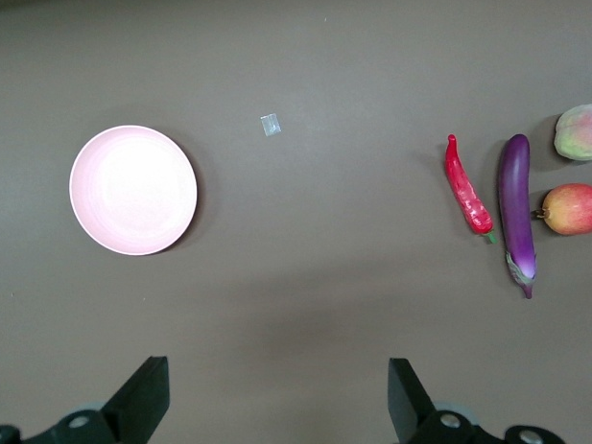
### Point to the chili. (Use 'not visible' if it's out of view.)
(468, 189)

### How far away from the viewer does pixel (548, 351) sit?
It's 23.0 inches away.

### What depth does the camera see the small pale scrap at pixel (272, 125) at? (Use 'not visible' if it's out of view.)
Roughly 22.5 inches from the viewpoint.

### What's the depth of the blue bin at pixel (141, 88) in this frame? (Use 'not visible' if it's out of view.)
not visible

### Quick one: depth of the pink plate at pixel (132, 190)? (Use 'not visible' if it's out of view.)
Depth: 23.2 inches.

